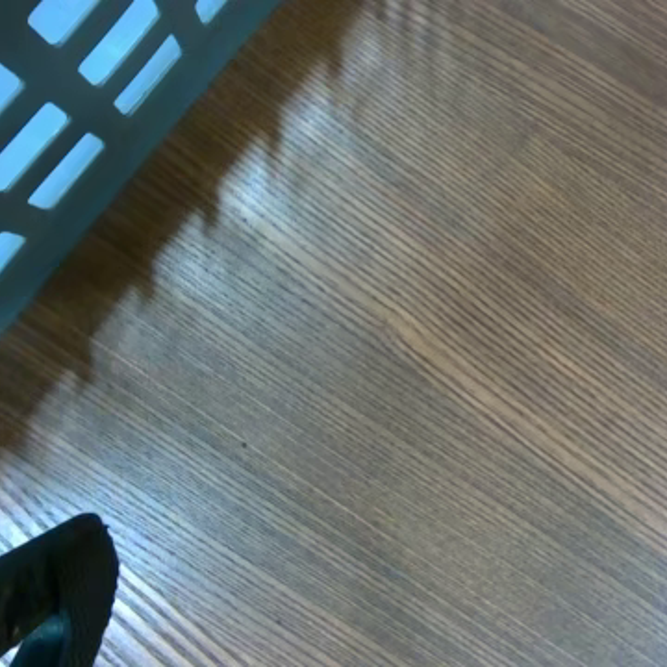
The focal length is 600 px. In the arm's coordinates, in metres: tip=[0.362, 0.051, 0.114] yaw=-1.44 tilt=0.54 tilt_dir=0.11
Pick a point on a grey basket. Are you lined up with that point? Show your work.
Grey basket: pixel (4, 102)
Where the gripper would land: (410, 457)
Gap right in the image ≈ -0.094 m
Gap up in the image ≈ 0.089 m
Image right, in the arm's axes = (cos(yaw), sin(yaw)) = (cos(-1.44), sin(-1.44)) = (0.130, -0.991)
Image up, in the arm's axes = (-sin(yaw), cos(yaw)) = (0.991, 0.130)
Move = gap right * image right + gap up * image up = -0.094 * (0.130, -0.991) + 0.089 * (0.991, 0.130) = (0.076, 0.105) m
Goal = tip + move = (0.362, 0.051) + (0.076, 0.105) = (0.438, 0.156) m
Length of the move = sqrt(0.076^2 + 0.105^2) = 0.130 m
Lined up (within 0.02 m)? 0.130 >= 0.02, so no
